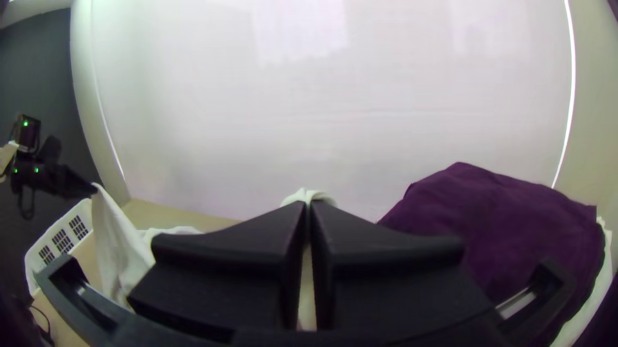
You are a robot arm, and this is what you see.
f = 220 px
farthest of the point at (450, 45) and the point at (285, 175): the point at (285, 175)
the point at (185, 209) distance to camera: 76.9 cm
the point at (270, 140) camera depth: 54.9 cm
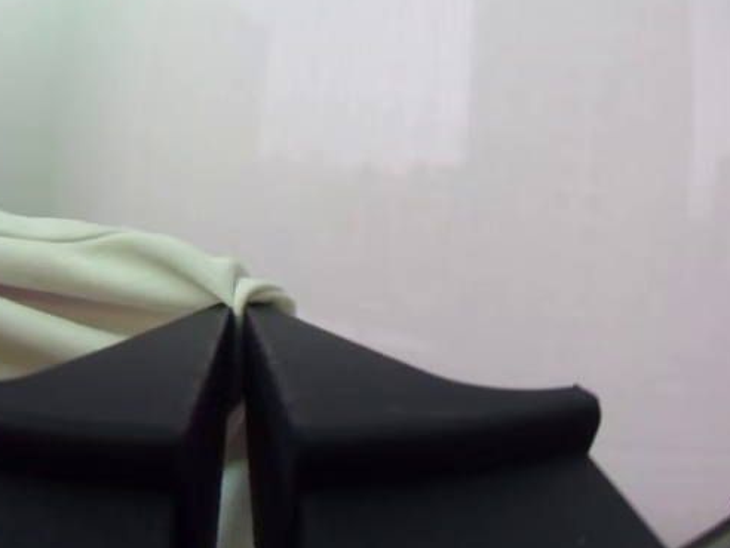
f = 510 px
farthest of the point at (34, 164) and the point at (227, 83): the point at (34, 164)
the point at (560, 152) distance to camera: 51.8 cm
the point at (496, 342) camera depth: 56.7 cm
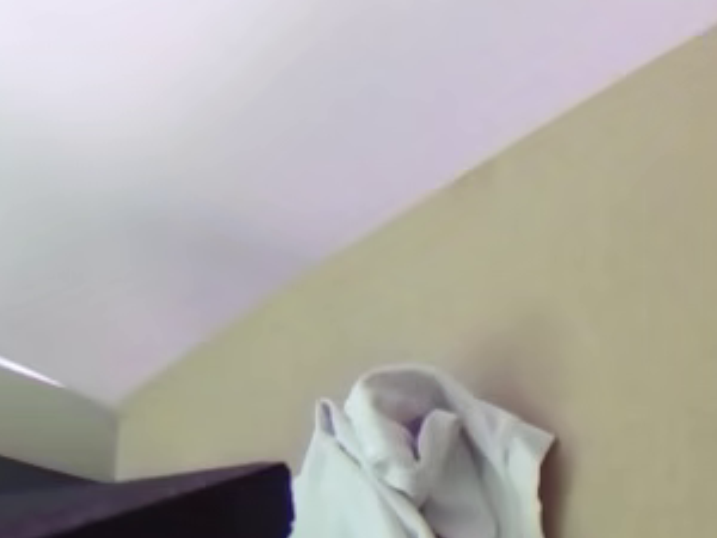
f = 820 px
farthest of the point at (295, 56) and the point at (96, 173): the point at (96, 173)
the point at (381, 359) distance to camera: 59.6 cm
the point at (72, 108) camera depth: 73.2 cm
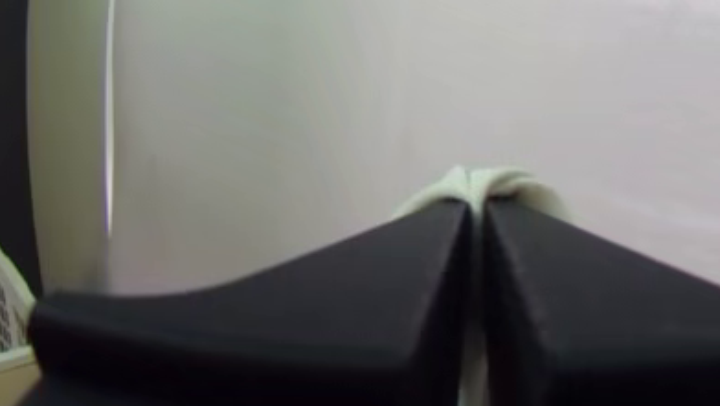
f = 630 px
farthest of the point at (652, 221) and the point at (267, 225): the point at (267, 225)
the point at (607, 259) distance to camera: 6.5 cm
the point at (8, 171) camera depth: 153.0 cm
